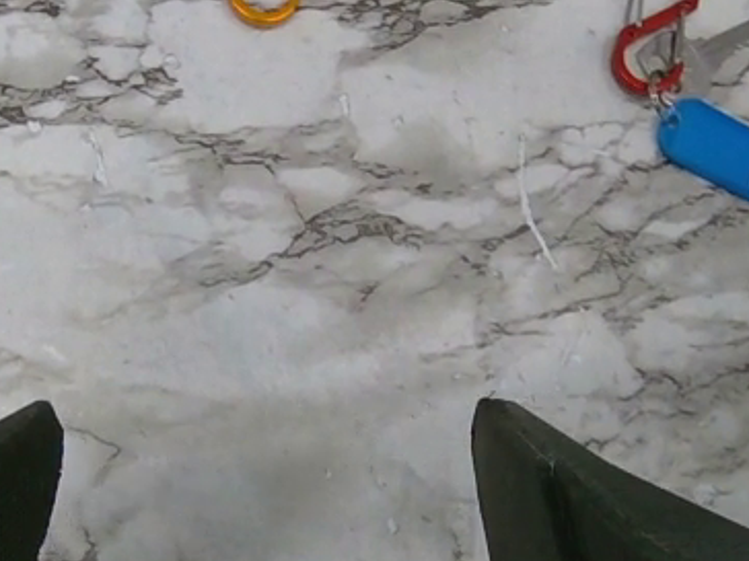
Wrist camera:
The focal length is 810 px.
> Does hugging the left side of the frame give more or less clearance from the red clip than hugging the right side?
more
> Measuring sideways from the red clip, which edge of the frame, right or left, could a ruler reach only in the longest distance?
left
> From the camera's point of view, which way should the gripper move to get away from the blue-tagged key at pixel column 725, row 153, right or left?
left
